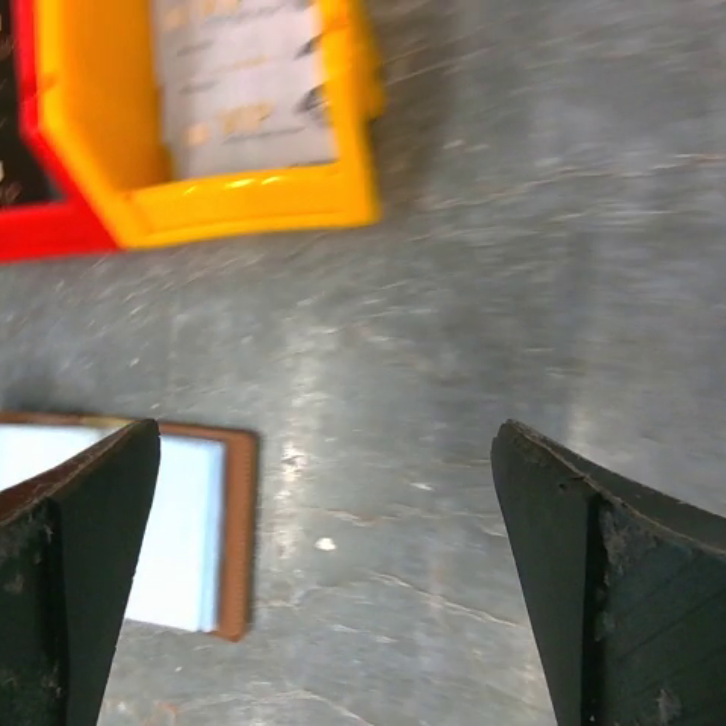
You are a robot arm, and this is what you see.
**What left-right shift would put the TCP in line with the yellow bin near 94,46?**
Left: 0.096 meters

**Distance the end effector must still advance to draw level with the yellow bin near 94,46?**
0.181 meters

